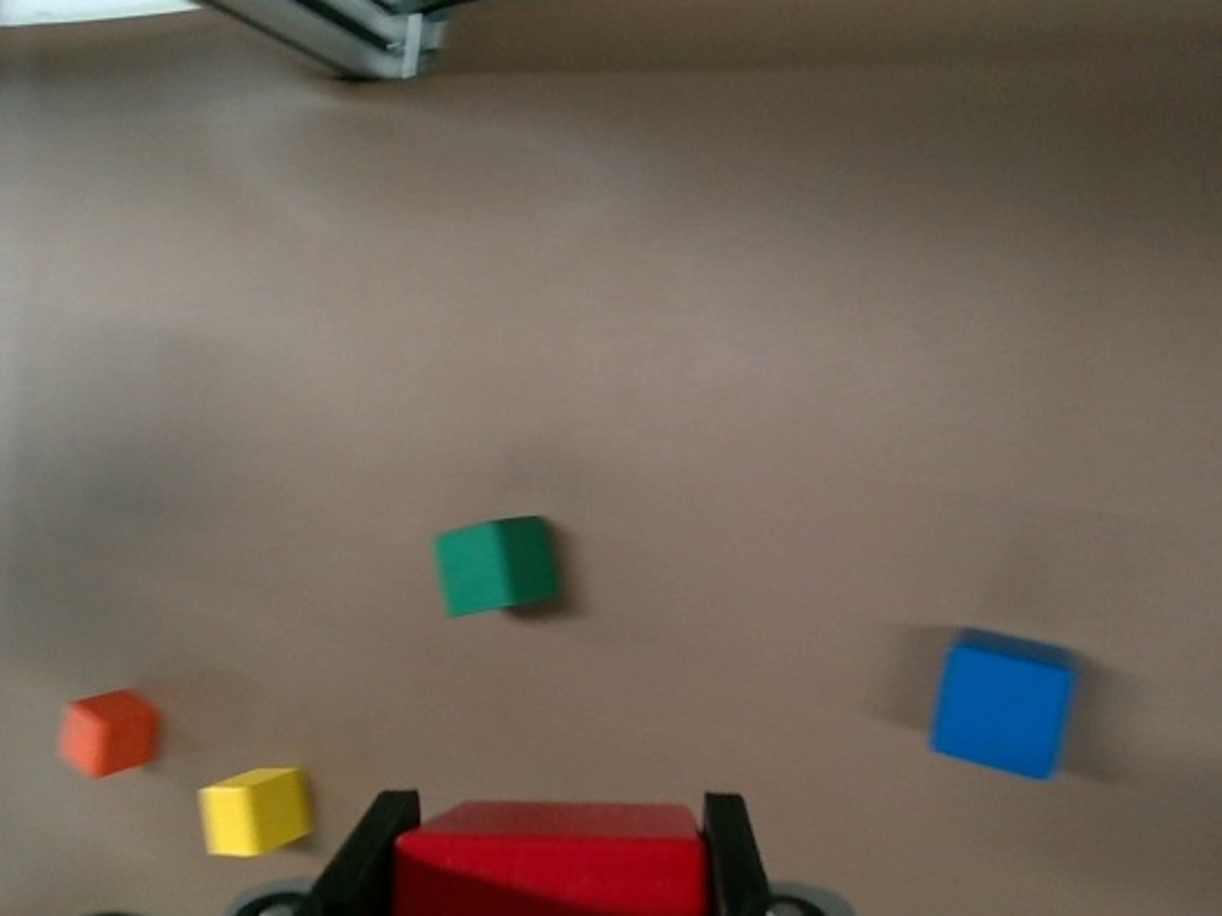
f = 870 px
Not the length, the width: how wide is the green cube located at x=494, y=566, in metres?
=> The true width of the green cube located at x=494, y=566 is 0.067 m.
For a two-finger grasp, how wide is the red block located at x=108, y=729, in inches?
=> From the image, the width of the red block located at x=108, y=729 is estimated at 3.2 in.
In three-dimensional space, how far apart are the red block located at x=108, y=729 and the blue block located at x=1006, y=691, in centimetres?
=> Between the red block located at x=108, y=729 and the blue block located at x=1006, y=691, the distance is 67.9 cm.
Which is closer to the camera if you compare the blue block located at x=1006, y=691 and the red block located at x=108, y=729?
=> Out of the blue block located at x=1006, y=691 and the red block located at x=108, y=729, closest to the camera is the blue block.
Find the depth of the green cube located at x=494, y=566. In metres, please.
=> The camera sees the green cube located at x=494, y=566 at a depth of 0.490 m.
